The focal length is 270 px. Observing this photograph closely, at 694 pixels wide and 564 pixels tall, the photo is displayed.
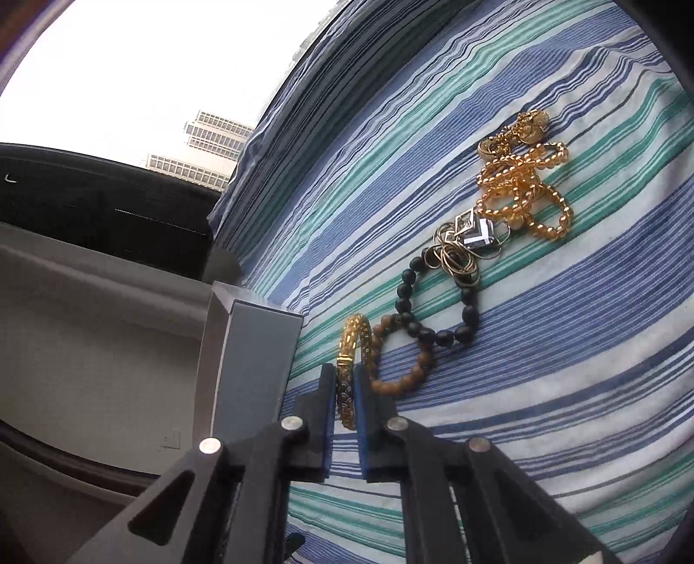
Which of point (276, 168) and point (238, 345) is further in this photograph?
point (276, 168)

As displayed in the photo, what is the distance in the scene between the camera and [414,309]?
20.9cm

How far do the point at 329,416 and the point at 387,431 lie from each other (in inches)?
0.78

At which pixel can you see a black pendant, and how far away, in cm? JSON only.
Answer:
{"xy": [477, 232], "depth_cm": 16.4}

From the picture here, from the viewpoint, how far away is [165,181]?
25.04 inches

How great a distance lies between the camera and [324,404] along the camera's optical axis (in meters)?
0.086

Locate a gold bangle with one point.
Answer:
[351,347]

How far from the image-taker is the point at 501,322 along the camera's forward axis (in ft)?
0.475

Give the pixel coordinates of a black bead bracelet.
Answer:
(437, 304)

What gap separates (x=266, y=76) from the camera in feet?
1.811

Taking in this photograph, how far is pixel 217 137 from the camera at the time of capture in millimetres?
670

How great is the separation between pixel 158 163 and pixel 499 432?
104.8 cm

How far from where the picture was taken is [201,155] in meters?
0.699

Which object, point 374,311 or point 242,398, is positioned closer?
point 374,311

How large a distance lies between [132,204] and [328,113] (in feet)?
2.498

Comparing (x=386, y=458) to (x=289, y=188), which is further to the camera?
(x=289, y=188)

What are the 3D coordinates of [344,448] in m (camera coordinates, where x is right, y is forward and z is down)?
(0.001, 0.233, 0.146)

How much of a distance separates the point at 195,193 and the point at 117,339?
754 mm

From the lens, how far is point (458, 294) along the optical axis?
17.7 cm

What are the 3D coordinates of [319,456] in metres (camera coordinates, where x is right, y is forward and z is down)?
(-0.007, 0.066, 0.044)

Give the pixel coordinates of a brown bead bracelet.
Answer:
(401, 360)
